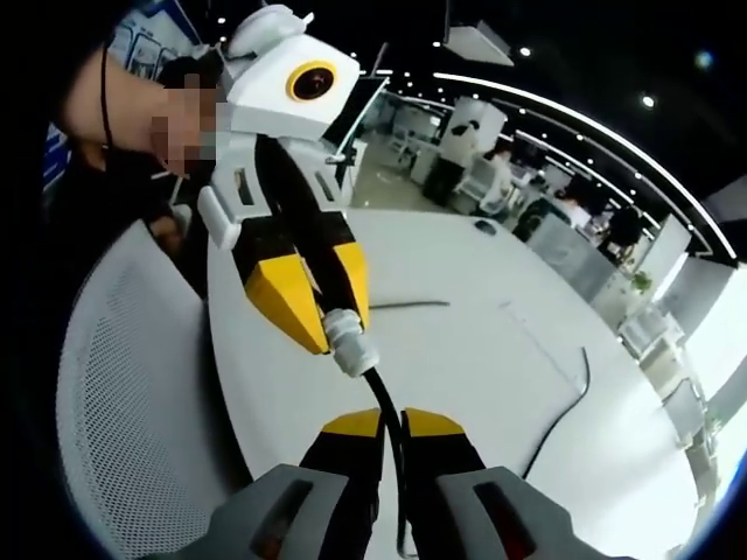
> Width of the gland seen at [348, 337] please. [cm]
1.8
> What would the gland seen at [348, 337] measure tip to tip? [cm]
3.3
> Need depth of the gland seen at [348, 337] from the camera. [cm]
11.5
